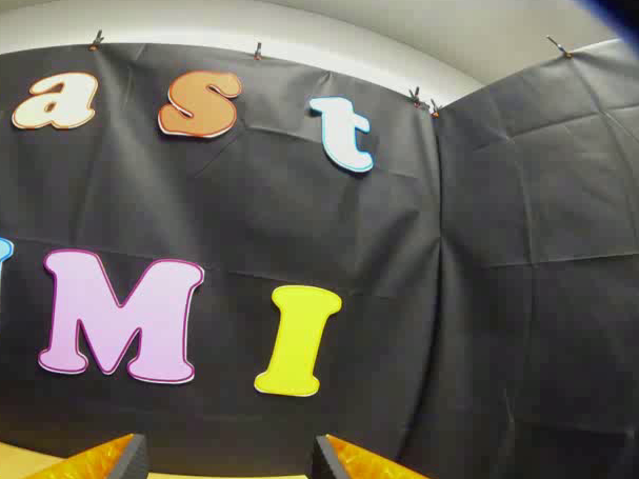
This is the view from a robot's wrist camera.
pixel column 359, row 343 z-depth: 809 mm
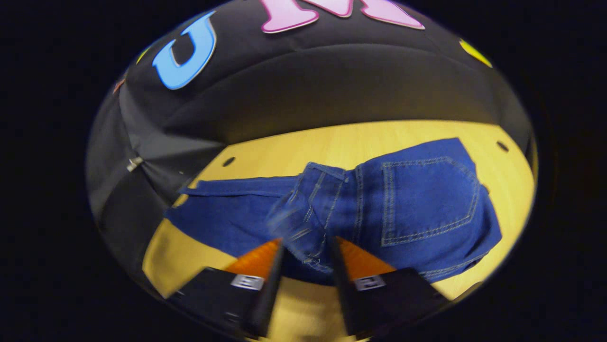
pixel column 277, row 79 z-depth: 290 mm
